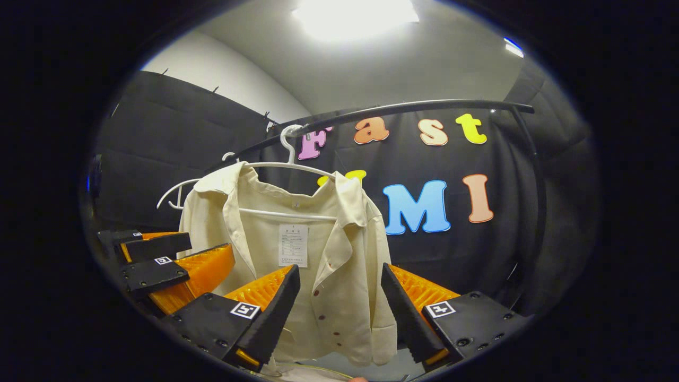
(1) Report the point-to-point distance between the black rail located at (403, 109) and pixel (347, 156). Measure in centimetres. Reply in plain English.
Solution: Straight-line distance, the black rail located at (403, 109) to pixel (347, 156): 81.4 centimeters.
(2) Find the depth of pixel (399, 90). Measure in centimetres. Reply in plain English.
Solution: The camera sees pixel (399, 90) at a depth of 195.3 centimeters.
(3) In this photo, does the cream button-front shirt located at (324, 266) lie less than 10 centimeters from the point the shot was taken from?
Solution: No.
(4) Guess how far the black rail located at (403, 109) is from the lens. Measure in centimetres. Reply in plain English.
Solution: The camera is separated from the black rail located at (403, 109) by 22.0 centimeters.
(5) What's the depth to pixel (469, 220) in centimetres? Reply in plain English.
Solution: In camera coordinates, pixel (469, 220) has a depth of 68.6 centimeters.
